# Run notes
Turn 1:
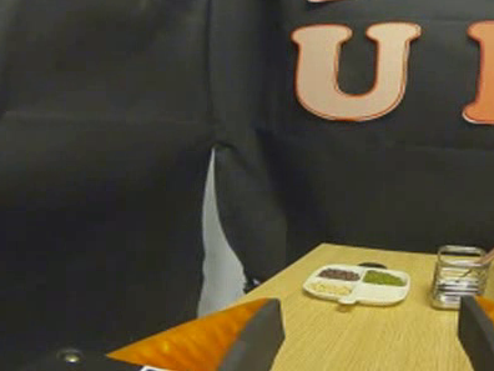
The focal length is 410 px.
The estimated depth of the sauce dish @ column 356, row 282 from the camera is 0.619 m.
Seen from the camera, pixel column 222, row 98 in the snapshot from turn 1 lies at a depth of 1.138 m.
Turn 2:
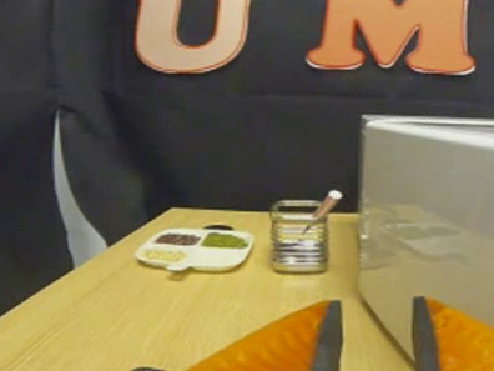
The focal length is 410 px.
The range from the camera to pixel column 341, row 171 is 0.876 m.
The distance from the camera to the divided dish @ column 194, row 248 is 0.588 m.
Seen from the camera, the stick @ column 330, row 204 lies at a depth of 0.475 m.
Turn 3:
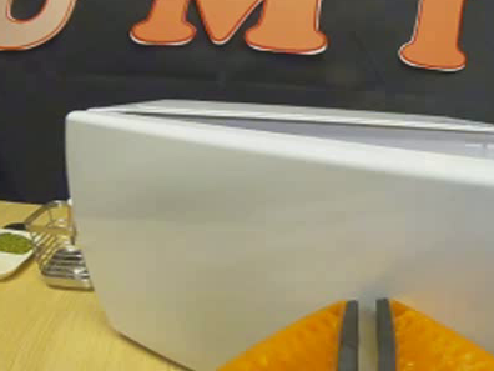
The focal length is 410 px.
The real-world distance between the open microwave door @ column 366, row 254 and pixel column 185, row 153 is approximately 0.097 m.
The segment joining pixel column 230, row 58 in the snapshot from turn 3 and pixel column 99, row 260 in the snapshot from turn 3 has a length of 0.562 m.
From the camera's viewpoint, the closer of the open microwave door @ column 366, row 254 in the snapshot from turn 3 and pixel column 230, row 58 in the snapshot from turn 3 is the open microwave door @ column 366, row 254 in the snapshot from turn 3.
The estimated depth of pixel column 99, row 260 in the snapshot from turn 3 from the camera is 0.278 m.
